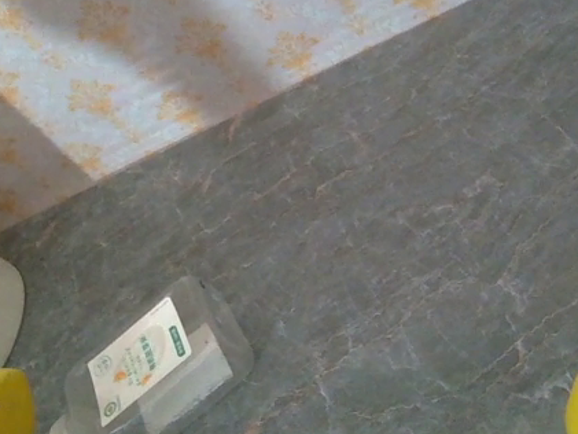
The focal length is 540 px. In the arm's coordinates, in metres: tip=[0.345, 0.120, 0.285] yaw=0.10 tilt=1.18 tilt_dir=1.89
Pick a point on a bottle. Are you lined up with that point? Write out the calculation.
Bottle: at (135, 392)
Spot straight below the gripper: below the picture
Offset right in the picture ≈ -0.248 m
Offset up in the picture ≈ 0.097 m
Picture right, in the arm's axes = (cos(yaw), sin(yaw)) = (cos(0.10), sin(0.10)) = (0.995, 0.100)
Picture up, in the arm's axes = (-sin(yaw), cos(yaw)) = (-0.100, 0.995)
Move = offset right × picture right + offset up × picture up = -0.248 × (0.995, 0.100) + 0.097 × (-0.100, 0.995) = (-0.256, 0.072) m
New position = tip + move = (0.345, 0.120) + (-0.256, 0.072) = (0.089, 0.192) m
Distance to move = √((-0.256)² + 0.072²) = 0.266 m
Lined up (within 0.02 m)? 0.266 ≥ 0.02, so no
